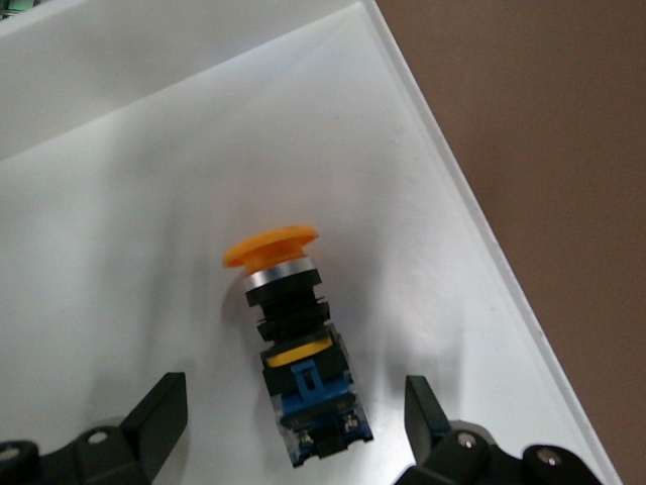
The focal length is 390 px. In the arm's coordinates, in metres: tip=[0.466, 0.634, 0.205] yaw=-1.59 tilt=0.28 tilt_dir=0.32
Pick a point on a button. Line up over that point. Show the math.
Button: at (293, 344)
Spot straight below the gripper: (299, 386)
Error right in the image ~ 0.005 m
Error up in the image ~ 0.022 m
Image right, in the arm's axes = (cos(yaw), sin(yaw)) = (cos(-1.59), sin(-1.59)) = (-0.019, -1.000)
Image up, in the arm's axes = (-sin(yaw), cos(yaw)) = (1.000, -0.019)
Move = error right * image right + error up * image up = 0.005 * (-0.019, -1.000) + 0.022 * (1.000, -0.019) = (0.022, -0.005) m
New position = tip + move = (0.466, 0.634) + (0.022, -0.005) = (0.488, 0.629) m
Distance to move = sqrt(0.022**2 + (-0.005)**2) = 0.023 m
Already lined up (within 0.02 m)? 0.023 >= 0.02, so no
